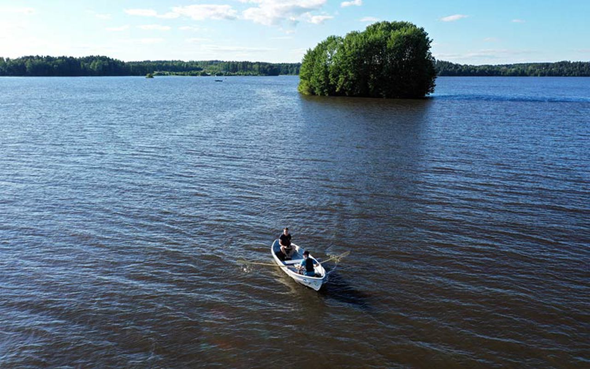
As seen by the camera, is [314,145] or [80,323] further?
[314,145]

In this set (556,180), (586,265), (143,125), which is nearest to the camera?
(586,265)

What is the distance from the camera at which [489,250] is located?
2536cm

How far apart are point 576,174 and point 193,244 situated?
3468 centimetres

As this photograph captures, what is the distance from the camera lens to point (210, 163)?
44344 millimetres

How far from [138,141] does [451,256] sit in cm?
4248

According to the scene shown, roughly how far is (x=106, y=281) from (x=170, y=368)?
7991 mm

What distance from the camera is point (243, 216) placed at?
30.6 meters

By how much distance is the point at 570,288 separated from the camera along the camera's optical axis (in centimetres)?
2148

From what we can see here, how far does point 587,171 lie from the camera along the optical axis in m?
39.7

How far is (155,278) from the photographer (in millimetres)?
22609

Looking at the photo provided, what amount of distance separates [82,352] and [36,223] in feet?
50.2

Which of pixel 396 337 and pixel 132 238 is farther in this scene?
pixel 132 238

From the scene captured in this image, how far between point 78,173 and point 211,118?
39.0 metres

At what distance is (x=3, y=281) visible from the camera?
22.2m

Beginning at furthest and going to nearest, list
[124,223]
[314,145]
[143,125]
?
[143,125] > [314,145] > [124,223]

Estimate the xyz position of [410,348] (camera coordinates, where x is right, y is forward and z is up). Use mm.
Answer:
(4703, 17391, -6674)

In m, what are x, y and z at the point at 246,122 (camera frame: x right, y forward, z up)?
(-8.37, 73.50, 10.75)

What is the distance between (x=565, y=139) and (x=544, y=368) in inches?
1860

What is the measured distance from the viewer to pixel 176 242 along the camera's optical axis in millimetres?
26469

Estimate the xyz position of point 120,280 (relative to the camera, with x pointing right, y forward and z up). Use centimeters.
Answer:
(-914, 2238, -504)

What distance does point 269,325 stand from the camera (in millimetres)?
18891
